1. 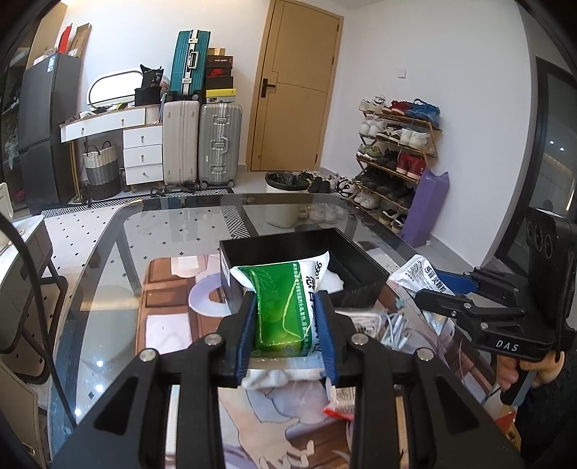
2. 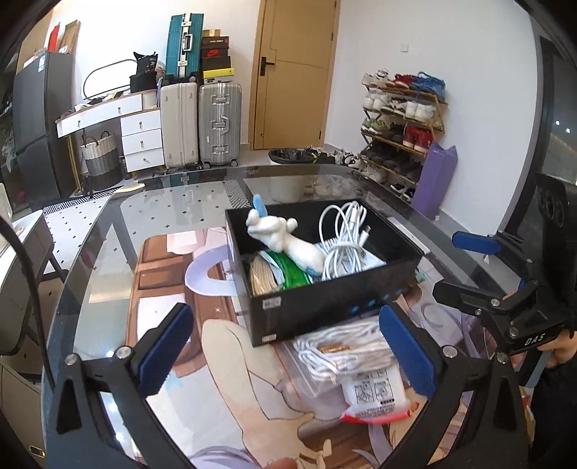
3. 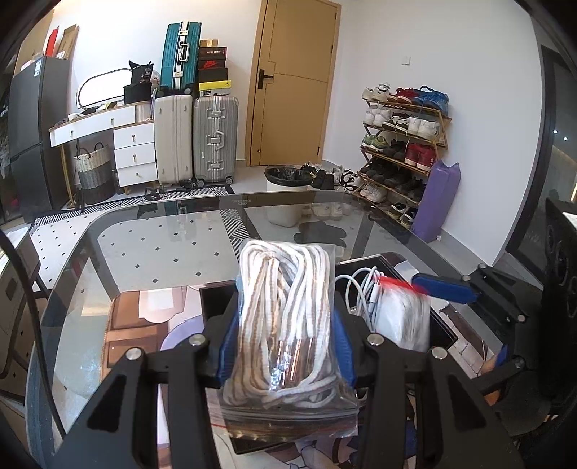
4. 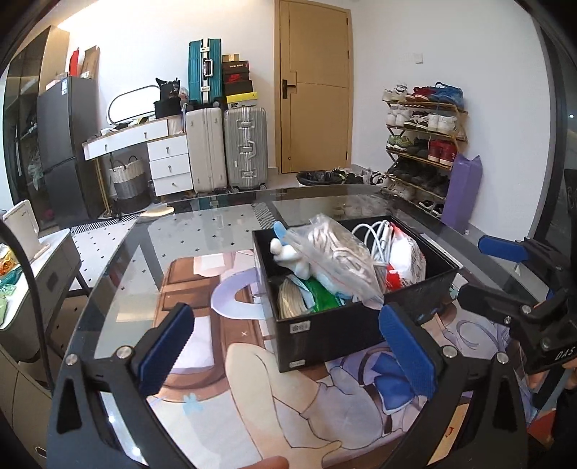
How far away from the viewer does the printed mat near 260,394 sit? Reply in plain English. It's 0.15 metres away.
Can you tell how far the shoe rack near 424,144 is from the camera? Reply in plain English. The depth is 1.32 metres.
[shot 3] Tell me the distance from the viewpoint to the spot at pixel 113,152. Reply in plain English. Depth: 1.34 metres.
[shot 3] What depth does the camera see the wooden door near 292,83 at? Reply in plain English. Roughly 1.90 metres from the viewpoint.
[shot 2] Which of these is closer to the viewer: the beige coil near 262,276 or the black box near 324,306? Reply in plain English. It looks like the black box is nearer.
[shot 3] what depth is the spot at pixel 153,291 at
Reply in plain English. 0.23 metres or so.
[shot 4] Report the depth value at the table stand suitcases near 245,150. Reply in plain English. Maybe 1.67 metres.
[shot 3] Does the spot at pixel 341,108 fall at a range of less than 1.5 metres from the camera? nope
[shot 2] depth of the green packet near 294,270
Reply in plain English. Depth: 0.21 metres.
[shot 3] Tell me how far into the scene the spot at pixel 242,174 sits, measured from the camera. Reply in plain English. That's 2.02 metres.
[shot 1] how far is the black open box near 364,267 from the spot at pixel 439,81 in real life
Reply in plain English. They're about 1.80 metres apart.
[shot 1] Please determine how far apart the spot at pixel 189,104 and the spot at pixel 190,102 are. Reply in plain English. Close to 0.02 metres.
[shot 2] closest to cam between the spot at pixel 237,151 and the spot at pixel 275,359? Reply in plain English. The spot at pixel 275,359 is closer to the camera.
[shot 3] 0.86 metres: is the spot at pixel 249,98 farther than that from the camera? yep
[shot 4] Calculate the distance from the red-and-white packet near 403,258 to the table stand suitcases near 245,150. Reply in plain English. Estimated: 1.73 metres.
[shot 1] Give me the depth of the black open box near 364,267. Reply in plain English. The depth is 0.28 metres.
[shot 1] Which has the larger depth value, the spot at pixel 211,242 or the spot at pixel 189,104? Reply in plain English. It's the spot at pixel 189,104.
